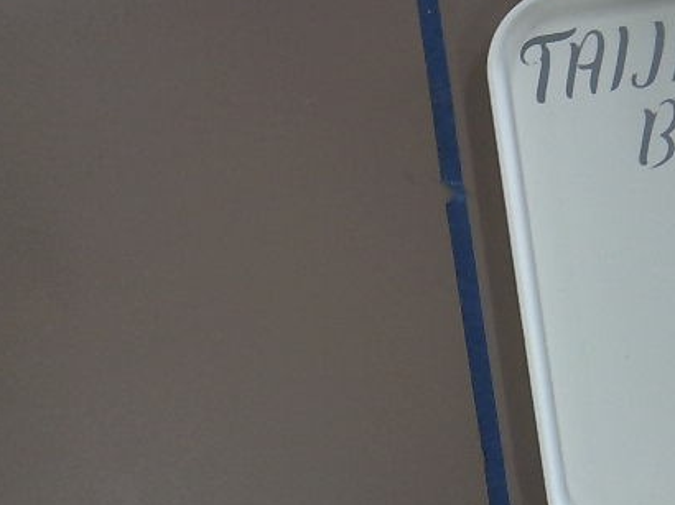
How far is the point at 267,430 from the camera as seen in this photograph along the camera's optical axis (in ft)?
1.234

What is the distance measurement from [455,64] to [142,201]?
16.3 cm

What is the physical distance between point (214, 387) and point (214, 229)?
7.7cm

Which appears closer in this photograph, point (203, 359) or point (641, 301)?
point (641, 301)

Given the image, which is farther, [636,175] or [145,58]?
[145,58]

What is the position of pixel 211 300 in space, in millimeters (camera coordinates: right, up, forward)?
(-61, -23, 375)

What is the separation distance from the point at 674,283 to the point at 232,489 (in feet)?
0.768

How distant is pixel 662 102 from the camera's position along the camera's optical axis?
1.136 ft

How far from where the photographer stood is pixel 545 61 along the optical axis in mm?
351

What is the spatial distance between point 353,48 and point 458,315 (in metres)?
0.136

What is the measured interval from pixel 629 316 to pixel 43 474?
296mm

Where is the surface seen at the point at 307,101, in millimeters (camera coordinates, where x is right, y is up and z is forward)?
(-14, 72, 365)

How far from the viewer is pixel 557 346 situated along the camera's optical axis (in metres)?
0.358

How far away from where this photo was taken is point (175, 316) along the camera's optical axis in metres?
0.378

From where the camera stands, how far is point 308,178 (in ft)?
1.204

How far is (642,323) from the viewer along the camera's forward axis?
0.353m

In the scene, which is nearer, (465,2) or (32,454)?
(465,2)

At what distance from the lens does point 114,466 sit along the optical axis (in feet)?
1.265

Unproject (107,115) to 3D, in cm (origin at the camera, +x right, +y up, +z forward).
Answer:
(-11.0, 6.6, 37.6)

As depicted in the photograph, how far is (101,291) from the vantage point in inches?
15.01

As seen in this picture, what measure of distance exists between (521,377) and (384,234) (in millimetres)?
95
